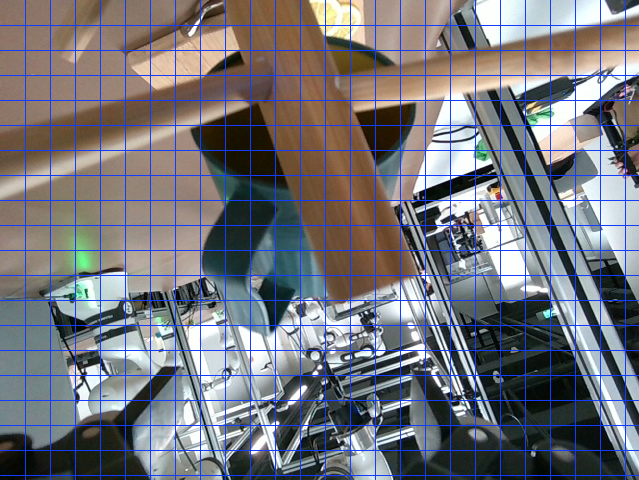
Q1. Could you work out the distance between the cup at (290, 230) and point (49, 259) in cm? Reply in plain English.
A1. The distance of the cup at (290, 230) from point (49, 259) is about 93.1 centimetres.

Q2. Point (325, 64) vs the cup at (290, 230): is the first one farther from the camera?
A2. Nope.

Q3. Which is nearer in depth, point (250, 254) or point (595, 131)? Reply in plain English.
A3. Between point (595, 131) and point (250, 254), the nearer to the camera turns out to be point (250, 254).

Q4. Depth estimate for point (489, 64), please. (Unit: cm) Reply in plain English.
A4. Point (489, 64) sits 9.4 centimetres from the camera.

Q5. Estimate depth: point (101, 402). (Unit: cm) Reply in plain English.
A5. The estimated depth of point (101, 402) from the camera is 92.4 centimetres.

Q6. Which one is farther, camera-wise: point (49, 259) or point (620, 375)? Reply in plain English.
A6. From the camera's viewpoint, the farther of point (49, 259) and point (620, 375) is point (49, 259).

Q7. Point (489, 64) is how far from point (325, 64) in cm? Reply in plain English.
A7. From point (325, 64) to point (489, 64) it is 4.2 centimetres.

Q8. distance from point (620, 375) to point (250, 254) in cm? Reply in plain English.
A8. The 3D distance between point (620, 375) and point (250, 254) comes to 48.9 centimetres.

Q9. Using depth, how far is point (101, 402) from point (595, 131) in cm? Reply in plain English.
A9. From point (101, 402) to point (595, 131) it is 176.8 centimetres.

